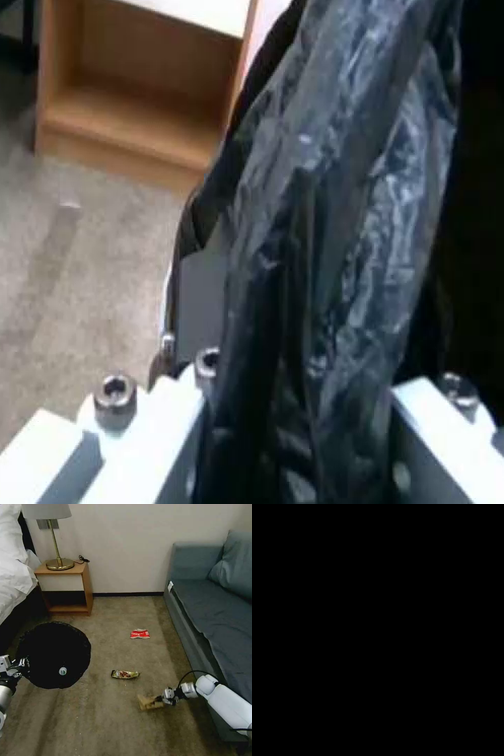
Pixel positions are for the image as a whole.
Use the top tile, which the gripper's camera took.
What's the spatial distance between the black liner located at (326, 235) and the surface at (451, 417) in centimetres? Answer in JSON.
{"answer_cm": 3.1}
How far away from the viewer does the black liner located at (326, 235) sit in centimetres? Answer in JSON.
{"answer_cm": 7.5}
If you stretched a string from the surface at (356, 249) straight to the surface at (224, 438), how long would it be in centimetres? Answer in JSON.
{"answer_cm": 3.2}
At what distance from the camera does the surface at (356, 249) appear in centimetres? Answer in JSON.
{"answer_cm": 7.8}
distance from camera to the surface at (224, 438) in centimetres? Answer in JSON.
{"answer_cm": 8.5}
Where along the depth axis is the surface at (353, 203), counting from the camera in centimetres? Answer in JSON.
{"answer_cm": 7.6}
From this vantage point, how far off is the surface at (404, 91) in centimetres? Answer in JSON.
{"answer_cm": 7.7}
